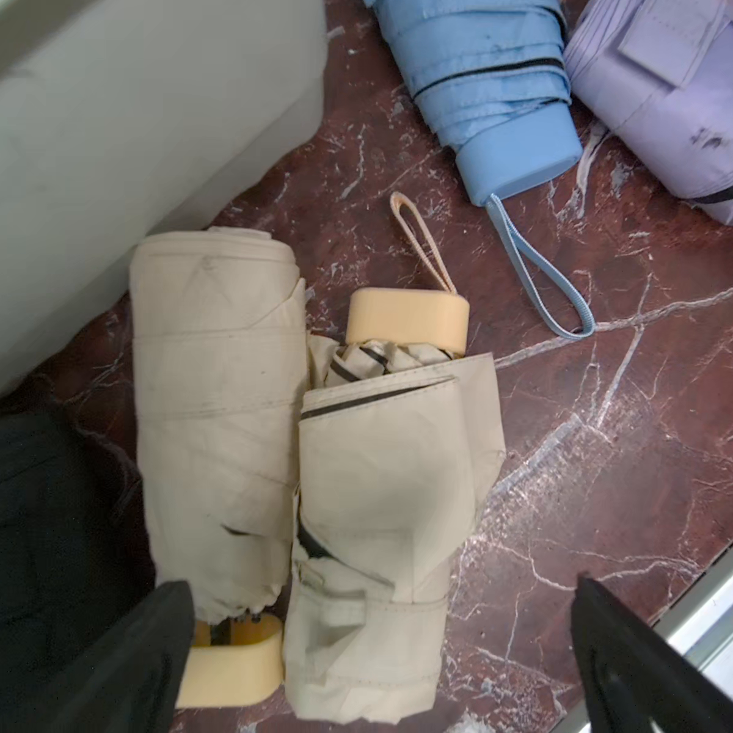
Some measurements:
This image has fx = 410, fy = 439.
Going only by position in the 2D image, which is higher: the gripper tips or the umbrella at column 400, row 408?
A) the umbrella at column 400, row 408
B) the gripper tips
A
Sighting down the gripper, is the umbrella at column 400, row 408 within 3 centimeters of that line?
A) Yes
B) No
A
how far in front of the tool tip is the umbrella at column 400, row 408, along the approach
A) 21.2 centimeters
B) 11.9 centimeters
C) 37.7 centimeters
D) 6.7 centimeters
D
